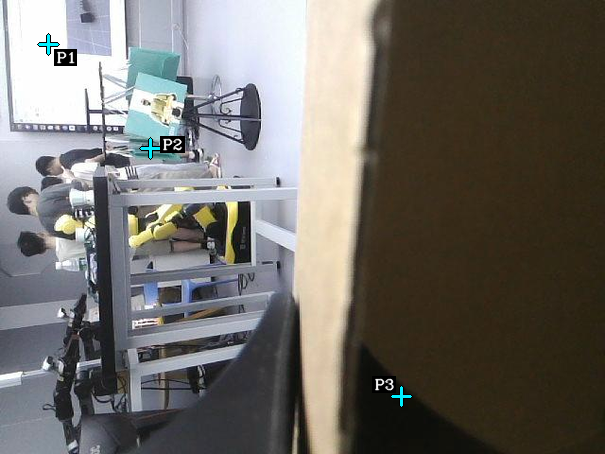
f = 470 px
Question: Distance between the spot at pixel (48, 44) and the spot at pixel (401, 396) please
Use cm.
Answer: Roughly 616 centimeters.

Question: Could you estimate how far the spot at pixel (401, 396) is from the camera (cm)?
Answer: Approximately 7 centimeters.

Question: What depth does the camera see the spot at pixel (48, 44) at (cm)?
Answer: It's roughly 526 centimeters from the lens.

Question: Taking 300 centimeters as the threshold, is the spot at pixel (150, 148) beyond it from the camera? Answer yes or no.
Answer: yes

